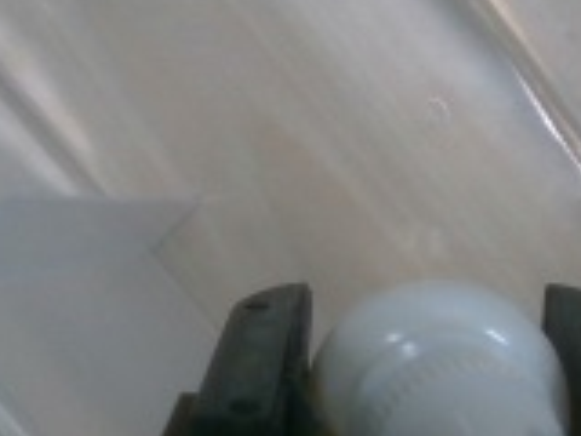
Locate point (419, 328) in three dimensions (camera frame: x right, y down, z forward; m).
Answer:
(0.014, 0.012, 0.085)

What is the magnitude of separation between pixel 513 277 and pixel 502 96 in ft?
0.134

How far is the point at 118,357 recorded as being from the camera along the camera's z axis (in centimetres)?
18.6

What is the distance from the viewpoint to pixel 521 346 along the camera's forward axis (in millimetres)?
85

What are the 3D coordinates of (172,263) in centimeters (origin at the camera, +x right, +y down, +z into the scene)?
(-2.7, 1.1, 18.4)

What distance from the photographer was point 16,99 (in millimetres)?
186

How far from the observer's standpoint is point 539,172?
0.176m

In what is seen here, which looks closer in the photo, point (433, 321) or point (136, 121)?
point (433, 321)

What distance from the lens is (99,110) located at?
0.184 metres

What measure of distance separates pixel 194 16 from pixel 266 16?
0.053ft

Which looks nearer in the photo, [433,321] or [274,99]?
[433,321]

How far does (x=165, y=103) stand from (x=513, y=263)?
0.284 feet

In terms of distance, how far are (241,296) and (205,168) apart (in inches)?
1.18

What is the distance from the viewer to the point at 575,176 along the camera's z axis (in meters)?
0.175

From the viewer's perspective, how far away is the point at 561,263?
0.176 m

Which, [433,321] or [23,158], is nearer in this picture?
[433,321]

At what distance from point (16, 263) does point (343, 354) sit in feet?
0.399

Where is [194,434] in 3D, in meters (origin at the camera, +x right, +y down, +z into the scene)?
(-0.009, 0.021, 0.074)

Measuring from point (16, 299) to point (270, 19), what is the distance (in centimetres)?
8.7

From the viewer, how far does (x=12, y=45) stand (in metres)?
0.185

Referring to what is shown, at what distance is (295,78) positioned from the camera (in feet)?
0.590
